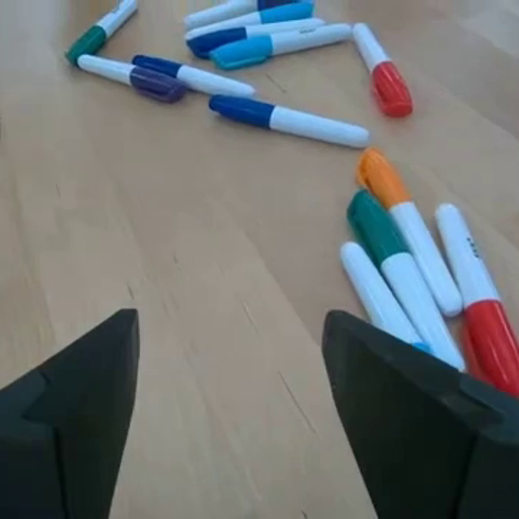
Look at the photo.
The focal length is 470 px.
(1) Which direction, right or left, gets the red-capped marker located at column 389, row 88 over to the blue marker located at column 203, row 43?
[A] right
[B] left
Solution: [B] left
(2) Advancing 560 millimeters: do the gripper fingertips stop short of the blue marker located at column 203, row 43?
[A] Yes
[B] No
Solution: [B] No
